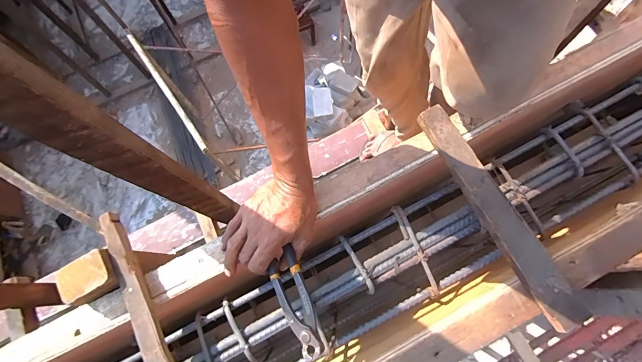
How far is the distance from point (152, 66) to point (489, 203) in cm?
248.6

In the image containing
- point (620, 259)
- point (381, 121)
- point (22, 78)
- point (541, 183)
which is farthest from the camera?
point (381, 121)

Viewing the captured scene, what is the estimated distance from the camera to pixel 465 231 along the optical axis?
49.7cm

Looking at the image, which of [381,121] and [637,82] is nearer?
[637,82]

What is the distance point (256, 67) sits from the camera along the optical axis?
331 mm

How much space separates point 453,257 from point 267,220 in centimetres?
41.1

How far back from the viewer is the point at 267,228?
16.58 inches

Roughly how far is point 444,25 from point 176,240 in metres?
1.794

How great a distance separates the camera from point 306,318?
42.0 centimetres

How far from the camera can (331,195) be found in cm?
48.1

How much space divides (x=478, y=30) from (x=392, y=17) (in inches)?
8.12

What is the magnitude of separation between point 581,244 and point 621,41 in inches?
13.29

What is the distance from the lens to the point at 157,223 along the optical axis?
184.4 centimetres

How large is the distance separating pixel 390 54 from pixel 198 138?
1757mm

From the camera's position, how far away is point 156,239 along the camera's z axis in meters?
1.796

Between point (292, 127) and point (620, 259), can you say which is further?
point (620, 259)

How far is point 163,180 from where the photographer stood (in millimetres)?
708

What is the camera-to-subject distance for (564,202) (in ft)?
2.072

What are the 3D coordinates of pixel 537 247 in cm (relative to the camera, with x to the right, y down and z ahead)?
(29.0, 8.8, 43.2)

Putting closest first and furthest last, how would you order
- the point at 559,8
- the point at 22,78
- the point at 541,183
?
the point at 559,8
the point at 22,78
the point at 541,183

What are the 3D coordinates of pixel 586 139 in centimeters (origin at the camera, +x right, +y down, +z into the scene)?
(43.2, -6.7, 52.6)

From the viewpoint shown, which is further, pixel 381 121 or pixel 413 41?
pixel 381 121

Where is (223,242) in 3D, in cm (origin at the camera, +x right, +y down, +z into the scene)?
(-13.9, 8.7, 45.7)
